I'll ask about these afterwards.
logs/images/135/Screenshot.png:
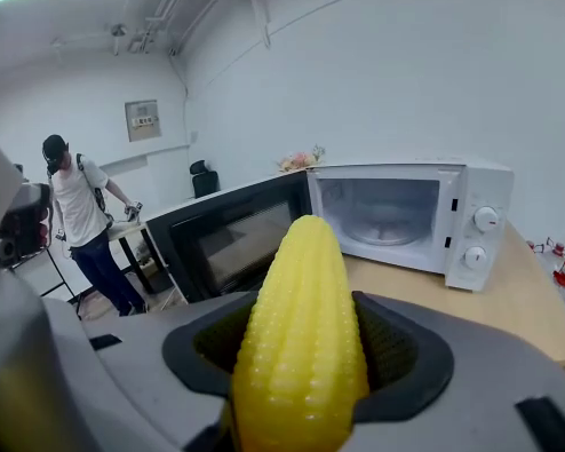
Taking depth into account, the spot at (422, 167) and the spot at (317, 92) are 112.1 cm apart.
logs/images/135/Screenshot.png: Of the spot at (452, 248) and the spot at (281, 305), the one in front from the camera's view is the spot at (281, 305).
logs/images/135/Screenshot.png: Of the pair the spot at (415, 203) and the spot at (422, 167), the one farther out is the spot at (415, 203).
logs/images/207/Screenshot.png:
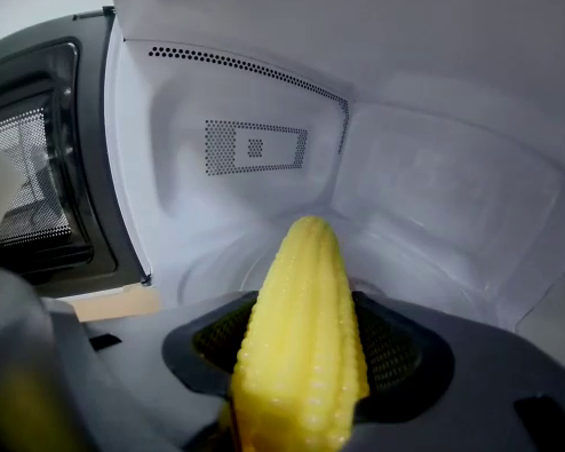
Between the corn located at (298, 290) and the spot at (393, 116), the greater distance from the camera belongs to the spot at (393, 116).
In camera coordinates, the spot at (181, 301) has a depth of 12.0 cm.
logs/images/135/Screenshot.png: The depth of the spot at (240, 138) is 165.1 cm.
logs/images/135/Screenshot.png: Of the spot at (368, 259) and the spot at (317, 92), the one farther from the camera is the spot at (317, 92).
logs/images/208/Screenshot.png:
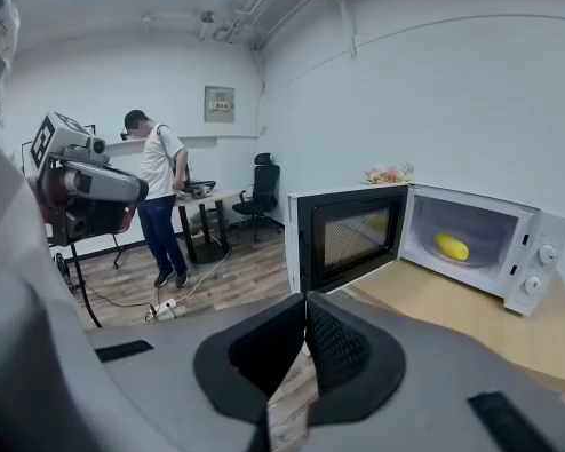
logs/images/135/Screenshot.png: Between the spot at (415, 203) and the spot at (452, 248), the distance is 30.5 cm.
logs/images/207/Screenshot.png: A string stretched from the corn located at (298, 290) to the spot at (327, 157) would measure 20.6 cm.
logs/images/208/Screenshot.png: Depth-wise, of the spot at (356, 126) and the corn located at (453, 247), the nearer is the corn located at (453, 247).
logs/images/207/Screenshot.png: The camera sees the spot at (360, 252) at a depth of 18.3 cm.
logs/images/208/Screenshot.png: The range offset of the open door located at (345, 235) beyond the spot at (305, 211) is 7.2 cm.
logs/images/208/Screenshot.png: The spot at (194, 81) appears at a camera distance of 186.3 cm.
